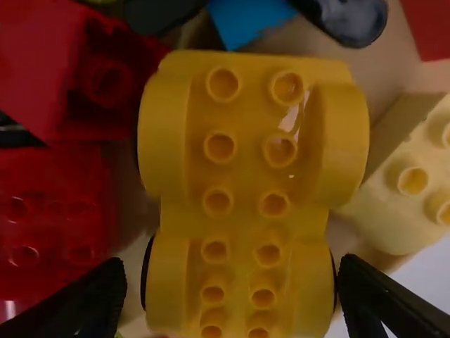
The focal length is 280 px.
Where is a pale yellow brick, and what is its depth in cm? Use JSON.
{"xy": [411, 172], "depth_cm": 7.7}
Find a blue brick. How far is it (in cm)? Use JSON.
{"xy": [249, 17], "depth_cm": 6.8}
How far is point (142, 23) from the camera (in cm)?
6.4
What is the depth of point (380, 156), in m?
0.080
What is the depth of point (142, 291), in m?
0.083
